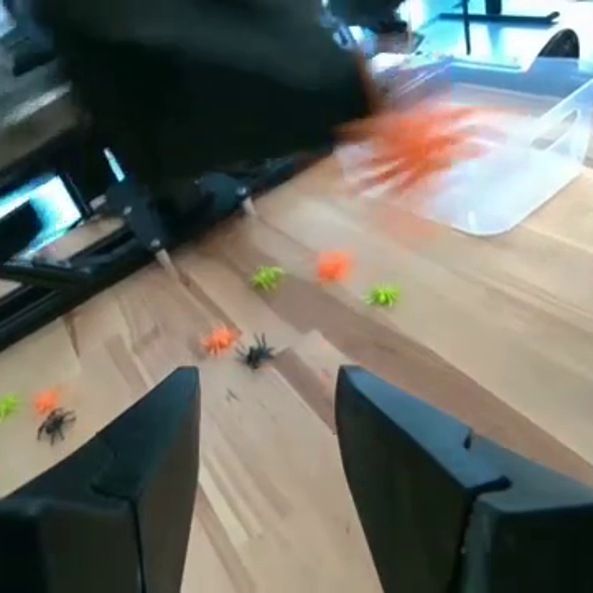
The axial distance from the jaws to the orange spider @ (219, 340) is 12 in.
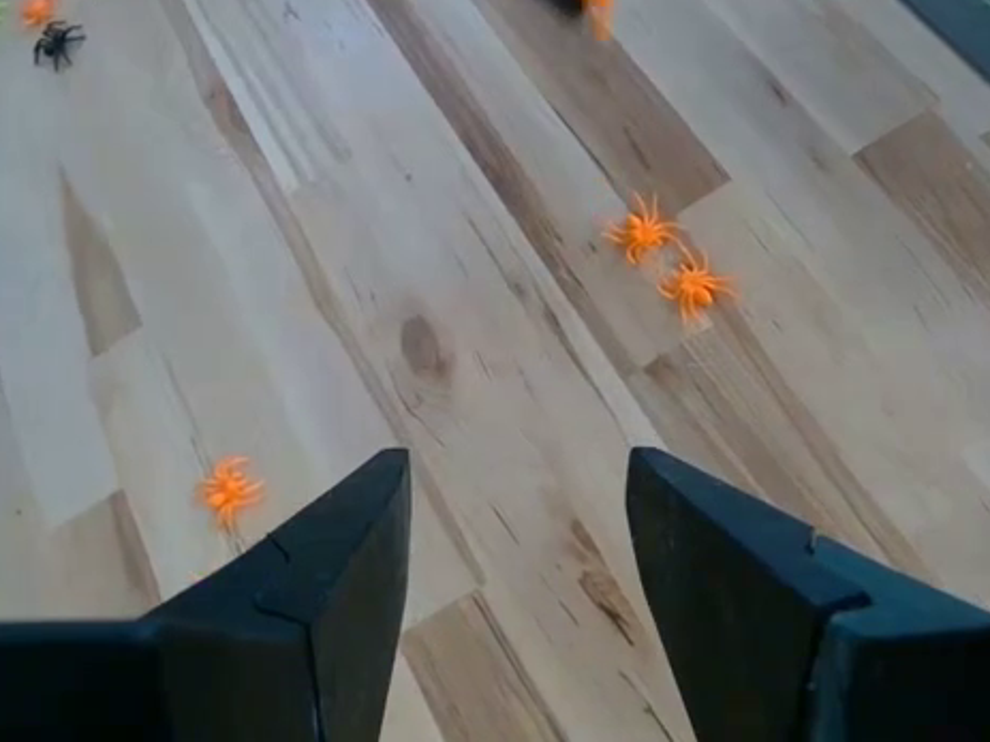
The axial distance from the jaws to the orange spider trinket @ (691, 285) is 7 in.
